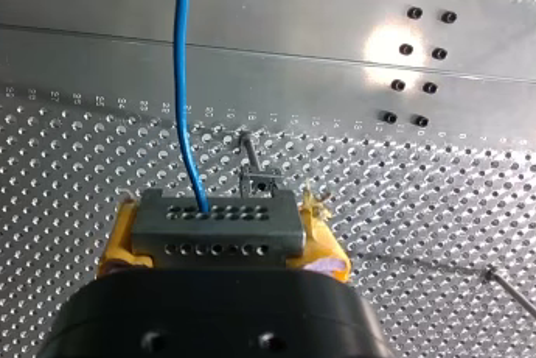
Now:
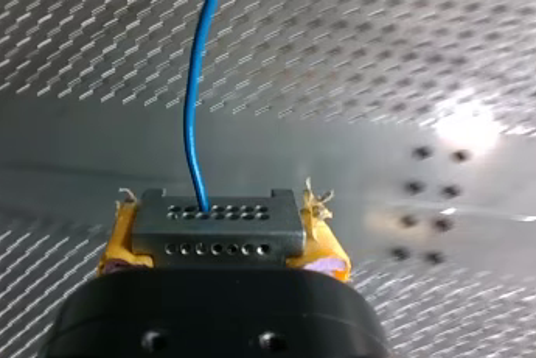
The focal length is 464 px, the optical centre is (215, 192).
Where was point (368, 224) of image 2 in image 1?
[360, 88]
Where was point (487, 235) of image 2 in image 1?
[469, 98]
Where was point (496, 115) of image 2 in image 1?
out of view
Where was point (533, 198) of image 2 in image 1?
[514, 59]
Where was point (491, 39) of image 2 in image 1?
out of view
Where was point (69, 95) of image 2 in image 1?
out of view
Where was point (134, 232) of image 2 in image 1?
on the gripper
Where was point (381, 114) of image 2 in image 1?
out of view
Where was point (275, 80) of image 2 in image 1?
out of view
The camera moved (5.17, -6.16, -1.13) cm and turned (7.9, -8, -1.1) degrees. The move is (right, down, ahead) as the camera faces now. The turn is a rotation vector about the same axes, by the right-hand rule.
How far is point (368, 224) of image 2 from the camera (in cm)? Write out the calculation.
Match in image 1: (360, 88)
Lens distortion: small
Corrected for the turn = (360, 88) rotated by (-7.9, 8, 1.1) degrees = (432, 153)
Parallax in y = 153 − 224 = -71 px
Pixels from centre = 153 − 192 = -39 px
Depth = (focal length × move down − pixels from centre × move ahead) ÷ parallax = (464 × (-6.16) − (-39) × (-1.13)) ÷ (-71) = (-2858.24 − 44.07) ÷ (-71) = -2902.31 ÷ (-71) = 40.9 cm
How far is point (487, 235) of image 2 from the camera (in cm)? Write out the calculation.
Match in image 1: (469, 98)
Lens distortion: small
Corrected for the turn = (469, 98) rotated by (-7.9, 8, 1.1) degrees = (556, 164)
Parallax in y = 164 − 235 = -71 px
Pixels from centre = 164 − 192 = -28 px
Depth = (focal length × move down − pixels from centre × move ahead) ÷ parallax = (464 × (-6.16) − (-28) × (-1.13)) ÷ (-71) = (-2858.24 − 31.64) ÷ (-71) = -2889.88 ÷ (-71) = 40.7 cm
